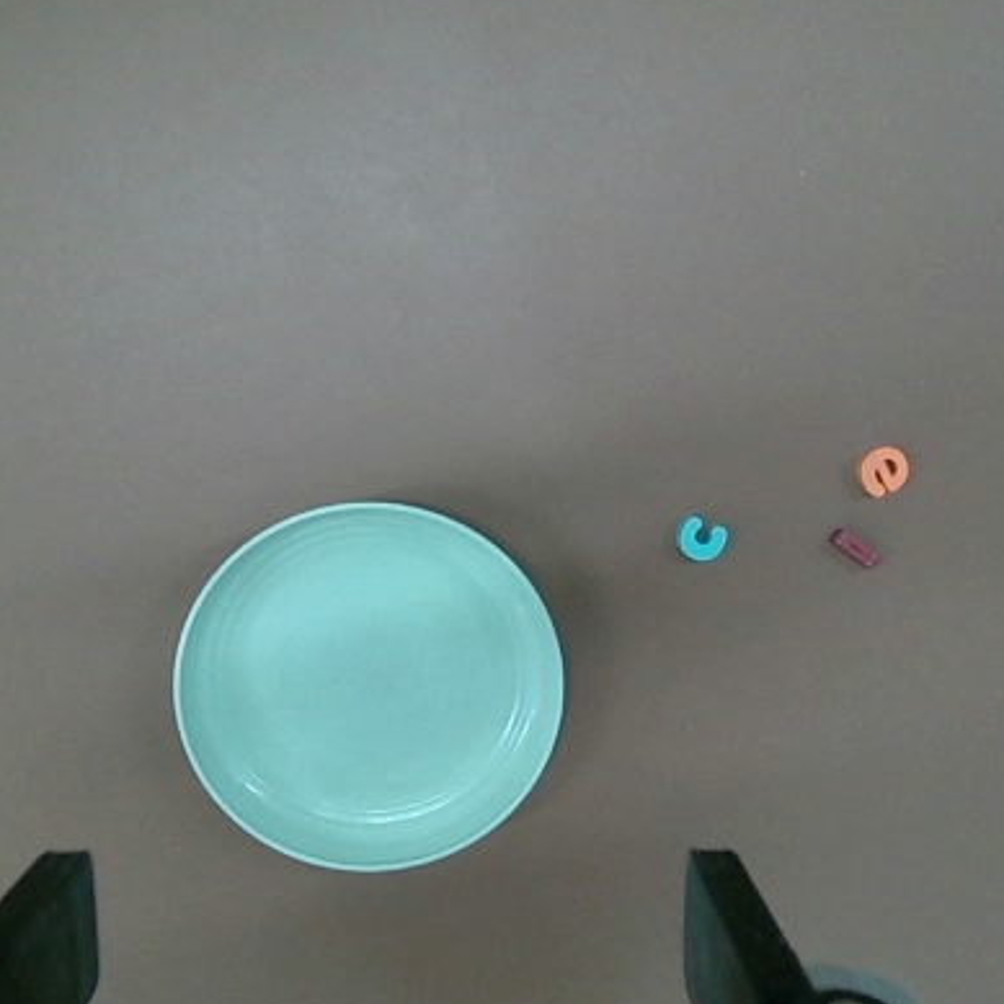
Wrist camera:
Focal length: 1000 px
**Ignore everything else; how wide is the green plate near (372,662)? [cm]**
19.7

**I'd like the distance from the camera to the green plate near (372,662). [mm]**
527

